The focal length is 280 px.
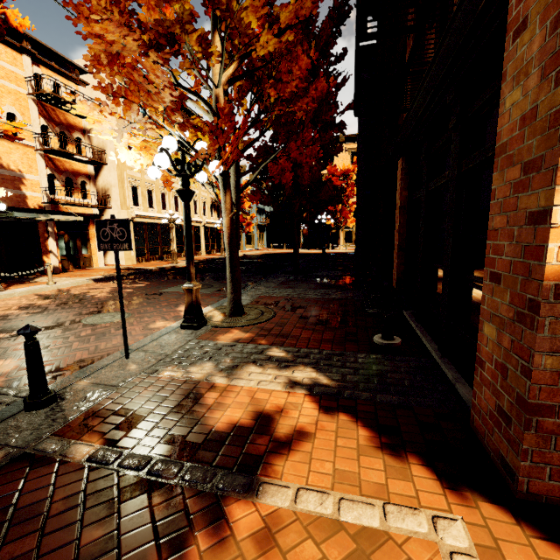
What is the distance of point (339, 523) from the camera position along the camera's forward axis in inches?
68.4

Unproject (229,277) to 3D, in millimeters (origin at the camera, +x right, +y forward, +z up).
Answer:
(-1088, 6055, 47)

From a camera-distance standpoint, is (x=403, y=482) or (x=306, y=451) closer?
(x=403, y=482)

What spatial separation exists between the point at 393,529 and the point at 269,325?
412 centimetres

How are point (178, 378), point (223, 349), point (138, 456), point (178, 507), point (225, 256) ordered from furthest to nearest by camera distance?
point (225, 256) > point (223, 349) > point (178, 378) > point (138, 456) > point (178, 507)

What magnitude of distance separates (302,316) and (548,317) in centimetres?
474

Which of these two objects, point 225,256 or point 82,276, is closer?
point 82,276

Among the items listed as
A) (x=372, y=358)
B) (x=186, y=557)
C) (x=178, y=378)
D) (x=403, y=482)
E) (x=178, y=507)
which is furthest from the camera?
(x=372, y=358)

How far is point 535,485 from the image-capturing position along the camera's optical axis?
1815 mm

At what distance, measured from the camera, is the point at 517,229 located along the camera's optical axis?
1.91m

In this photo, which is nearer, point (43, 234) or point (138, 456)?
point (138, 456)

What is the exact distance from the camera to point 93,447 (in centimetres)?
236

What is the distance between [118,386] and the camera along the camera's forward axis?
3.34 metres

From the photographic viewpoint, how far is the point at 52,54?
49.8 feet

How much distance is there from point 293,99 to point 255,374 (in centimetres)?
468

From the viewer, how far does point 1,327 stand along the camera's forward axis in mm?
6195

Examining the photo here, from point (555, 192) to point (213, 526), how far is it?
9.17 ft

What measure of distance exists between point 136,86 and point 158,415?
13.1 feet

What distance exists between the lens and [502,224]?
82.4 inches

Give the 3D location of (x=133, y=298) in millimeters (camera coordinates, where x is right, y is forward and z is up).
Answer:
(-4699, 8977, -603)

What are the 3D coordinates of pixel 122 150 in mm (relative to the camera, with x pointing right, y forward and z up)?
(-2825, 5008, 2324)

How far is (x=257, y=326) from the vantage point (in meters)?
5.56

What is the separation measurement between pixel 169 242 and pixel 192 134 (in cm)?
1829
